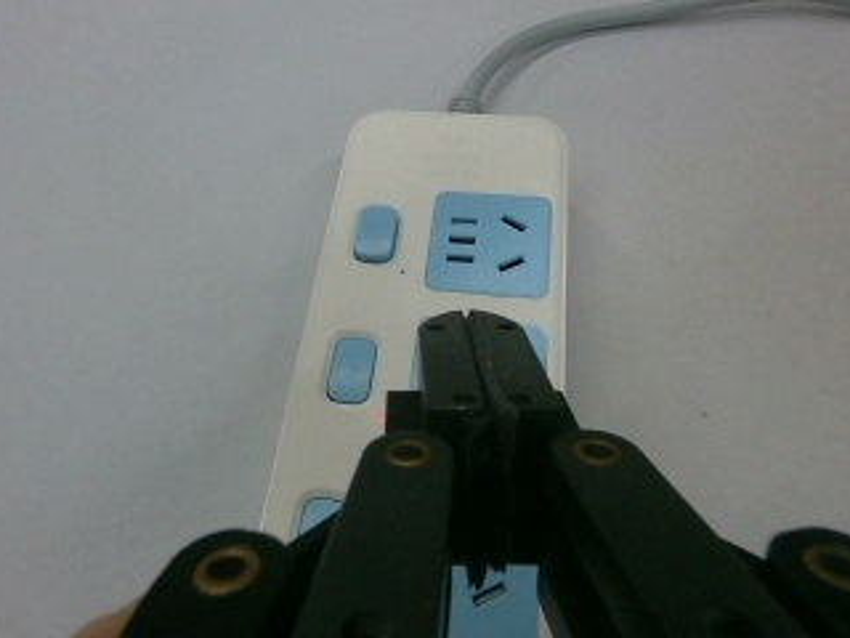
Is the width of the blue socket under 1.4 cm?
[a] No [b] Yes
[a] No
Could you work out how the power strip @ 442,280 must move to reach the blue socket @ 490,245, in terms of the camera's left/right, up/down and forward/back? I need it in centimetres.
right by 1.4 cm / up by 1.0 cm / forward by 0.4 cm
